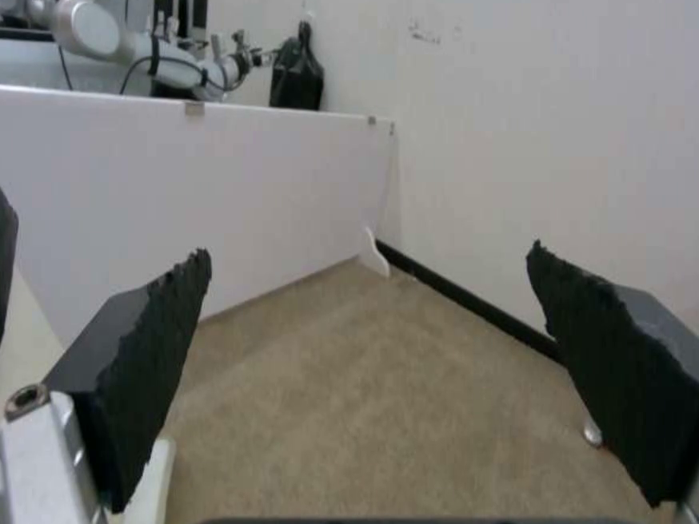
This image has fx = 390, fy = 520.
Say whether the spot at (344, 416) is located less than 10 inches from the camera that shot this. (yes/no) No.
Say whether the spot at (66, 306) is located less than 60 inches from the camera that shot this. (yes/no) Yes.
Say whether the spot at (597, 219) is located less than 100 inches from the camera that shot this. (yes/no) Yes.
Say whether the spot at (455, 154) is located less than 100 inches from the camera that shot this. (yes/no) Yes.
